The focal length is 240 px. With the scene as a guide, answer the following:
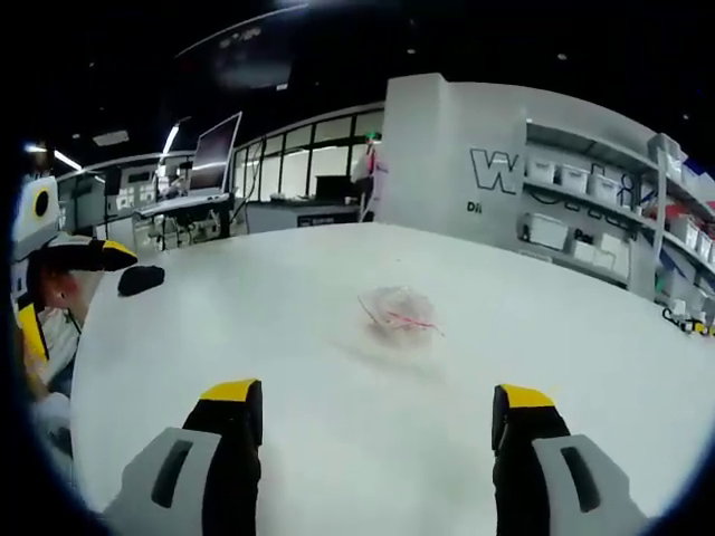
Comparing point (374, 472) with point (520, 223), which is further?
point (520, 223)

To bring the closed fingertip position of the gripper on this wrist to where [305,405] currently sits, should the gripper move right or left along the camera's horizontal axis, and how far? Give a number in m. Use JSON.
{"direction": "left", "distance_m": 0.059}

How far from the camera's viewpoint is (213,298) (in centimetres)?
27.3

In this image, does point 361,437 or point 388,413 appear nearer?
point 361,437

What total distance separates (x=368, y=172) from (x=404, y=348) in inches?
107.33

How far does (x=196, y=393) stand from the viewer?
0.418 ft

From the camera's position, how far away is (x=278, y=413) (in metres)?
0.13

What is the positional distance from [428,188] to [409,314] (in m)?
2.64

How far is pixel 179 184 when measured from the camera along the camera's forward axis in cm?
297.0

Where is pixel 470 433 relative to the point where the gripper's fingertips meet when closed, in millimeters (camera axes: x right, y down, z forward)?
(57, 53, 1)

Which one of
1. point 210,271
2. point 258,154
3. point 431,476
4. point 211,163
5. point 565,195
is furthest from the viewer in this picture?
point 258,154

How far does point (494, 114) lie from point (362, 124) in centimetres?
228.1

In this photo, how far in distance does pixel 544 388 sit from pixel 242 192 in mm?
6320

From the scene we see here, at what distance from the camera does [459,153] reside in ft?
7.71

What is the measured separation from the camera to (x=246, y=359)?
0.18 meters

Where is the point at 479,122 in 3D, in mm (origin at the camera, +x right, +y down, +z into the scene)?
(1240, -1820, 2104)

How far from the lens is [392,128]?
251.1 cm

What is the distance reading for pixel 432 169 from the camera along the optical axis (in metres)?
2.48

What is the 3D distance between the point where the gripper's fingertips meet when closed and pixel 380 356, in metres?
0.09

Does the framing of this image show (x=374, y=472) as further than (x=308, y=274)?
No

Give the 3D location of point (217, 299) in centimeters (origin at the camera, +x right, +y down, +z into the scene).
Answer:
(-21.2, 2.9, 27.2)

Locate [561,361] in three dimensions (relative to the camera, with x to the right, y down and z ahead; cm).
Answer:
(22.3, 9.8, 20.2)

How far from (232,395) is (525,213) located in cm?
259.5

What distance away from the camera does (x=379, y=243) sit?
0.70 m

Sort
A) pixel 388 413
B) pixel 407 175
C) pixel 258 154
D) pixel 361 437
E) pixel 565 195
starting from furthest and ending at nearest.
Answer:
pixel 258 154
pixel 407 175
pixel 565 195
pixel 388 413
pixel 361 437

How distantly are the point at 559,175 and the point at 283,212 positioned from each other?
9.053 feet

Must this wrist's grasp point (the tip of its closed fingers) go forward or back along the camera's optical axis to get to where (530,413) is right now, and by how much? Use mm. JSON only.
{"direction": "back", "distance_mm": 58}
